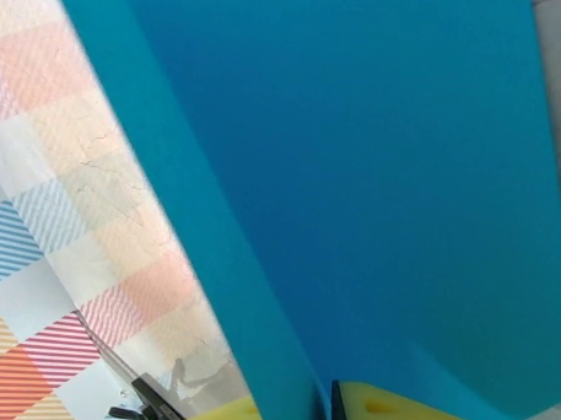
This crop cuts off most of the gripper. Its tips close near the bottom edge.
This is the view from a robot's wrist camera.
Operator: How should the jaws travel relative to themselves to get to the teal paper at pixel x=349, y=70?
(A) right: 0 centimetres / down: 6 centimetres / forward: 0 centimetres
(B) right: 0 centimetres / up: 6 centimetres / forward: 0 centimetres
Robot: (B) right: 0 centimetres / up: 6 centimetres / forward: 0 centimetres
